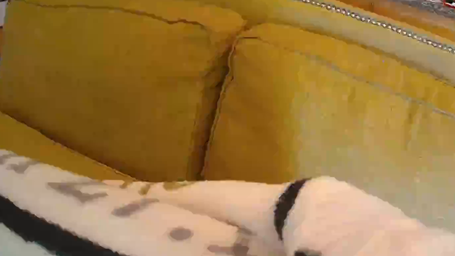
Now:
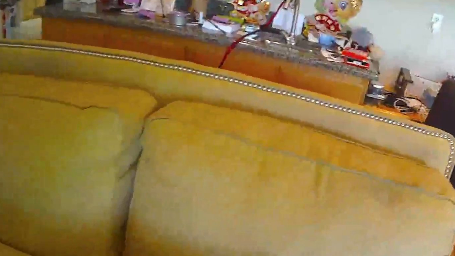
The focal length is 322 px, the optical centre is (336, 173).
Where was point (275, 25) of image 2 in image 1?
out of view
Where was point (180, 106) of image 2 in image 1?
[270, 27]
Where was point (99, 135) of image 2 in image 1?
[186, 51]
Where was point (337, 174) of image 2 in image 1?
[431, 115]
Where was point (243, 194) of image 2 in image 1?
[327, 126]
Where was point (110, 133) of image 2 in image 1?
[197, 50]
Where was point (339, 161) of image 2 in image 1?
[435, 102]
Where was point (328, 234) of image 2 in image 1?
[413, 181]
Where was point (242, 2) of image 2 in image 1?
out of view
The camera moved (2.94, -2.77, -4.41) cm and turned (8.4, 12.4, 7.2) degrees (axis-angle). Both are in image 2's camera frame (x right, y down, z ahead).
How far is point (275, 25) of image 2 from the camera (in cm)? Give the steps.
Same point in image 1: out of view, so can't triangulate
Estimated depth ≈ 196.0 cm
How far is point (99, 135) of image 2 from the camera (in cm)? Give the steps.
Same point in image 1: (186, 51)
Lens distortion: too large to triangulate
Estimated depth ≈ 54.6 cm
